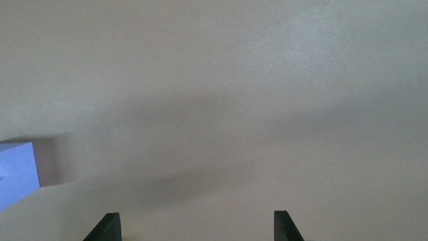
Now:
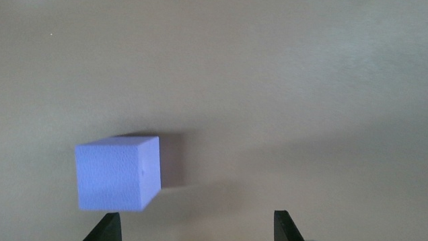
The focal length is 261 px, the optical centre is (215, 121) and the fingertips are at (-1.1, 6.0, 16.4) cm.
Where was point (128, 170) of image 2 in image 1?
out of view
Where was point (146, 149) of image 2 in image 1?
[8, 156]
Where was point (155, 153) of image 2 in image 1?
[25, 158]
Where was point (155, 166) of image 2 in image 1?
[24, 169]
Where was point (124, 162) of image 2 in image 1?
out of view
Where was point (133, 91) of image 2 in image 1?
[3, 102]
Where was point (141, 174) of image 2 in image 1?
[0, 179]
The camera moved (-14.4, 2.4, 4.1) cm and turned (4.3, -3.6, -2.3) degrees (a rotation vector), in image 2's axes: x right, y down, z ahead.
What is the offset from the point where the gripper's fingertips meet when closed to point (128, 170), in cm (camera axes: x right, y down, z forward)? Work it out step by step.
Match in image 1: out of view, so can't triangulate
Depth by eye ≈ 23.0 cm
Right of the camera = (x - centre x) × depth / focal length = (128 - 215) × 23.0 / 261 = -7.7 cm
Down from the camera = (y - centre y) × depth / focal length = (170 - 121) × 23.0 / 261 = 4.3 cm
Offset = (right, down, depth) - fingertips = (-7.7, 4.3, 23.0) - (-1.1, 6.0, 16.4) = (-6.6, -1.7, 6.6) cm
Is that point where the fingertips would close? no
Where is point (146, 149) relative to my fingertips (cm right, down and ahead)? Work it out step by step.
Match in image 1: (8, 156)
Lens distortion: small
Without the rotation = (8, 156) rotated by (-4.3, 3.6, 2.3) degrees = (30, 166)
Parallax in x = 30 - 146 = -116 px
Pixels from centre = 30 - 215 = -185 px
Depth = (focal length × move right - pixels from centre × move ahead) / parallax = (261 × (-14.4) - (-185) × 4.1) / (-116) = (-3758.4 - (-758.5)) / (-116) = -2999.9 / (-116) = 25.9 cm
Right of the camera = (x - centre x) × depth / focal length = (146 - 215) × 25.9 / 261 = -6.8 cm
Down from the camera = (y - centre y) × depth / focal length = (149 - 121) × 25.9 / 261 = 2.8 cm
Offset = (right, down, depth) - fingertips = (-6.8, 2.8, 25.9) - (-1.1, 6.0, 16.4) = (-5.7, -3.2, 9.5) cm
Is that point where the fingertips would close? no
